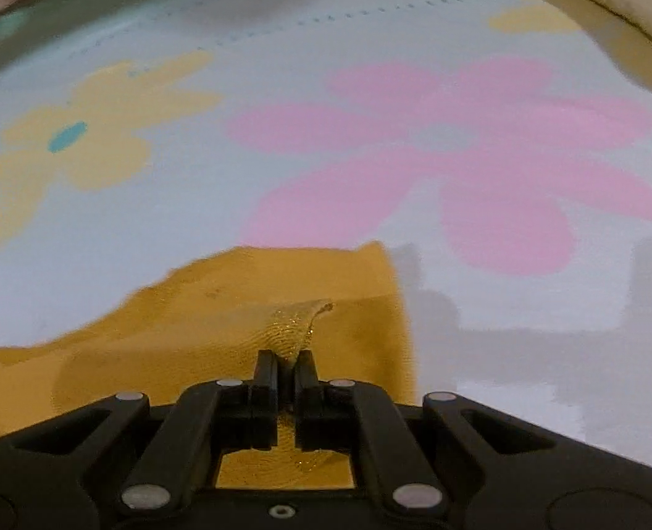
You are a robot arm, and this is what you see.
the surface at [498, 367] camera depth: 19.1 cm
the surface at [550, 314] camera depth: 19.9 cm
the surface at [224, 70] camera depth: 38.1 cm
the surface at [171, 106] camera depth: 36.7 cm
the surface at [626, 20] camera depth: 32.4 cm
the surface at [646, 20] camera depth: 28.8 cm
